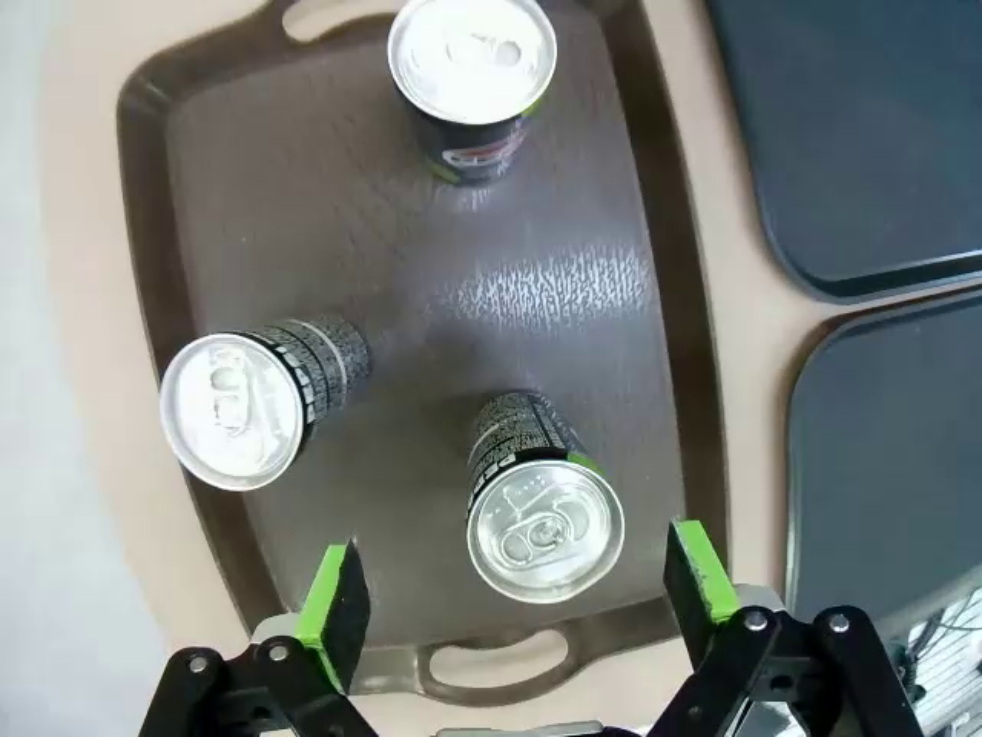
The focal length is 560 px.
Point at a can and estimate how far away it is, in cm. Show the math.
Location: (543, 510)
Opposite edges: (470, 497), (617, 497)
Size in the image = 617 − 470 = 147 px
Real size ≈ 4.8 cm
Distance from the camera = focal length × real size / size in the image = 560 × 4.8 / 147 = 18.3 cm
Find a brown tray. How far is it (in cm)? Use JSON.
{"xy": [284, 198], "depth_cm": 26.7}
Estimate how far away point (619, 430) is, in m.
0.30
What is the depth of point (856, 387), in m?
0.30
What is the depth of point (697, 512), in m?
0.30
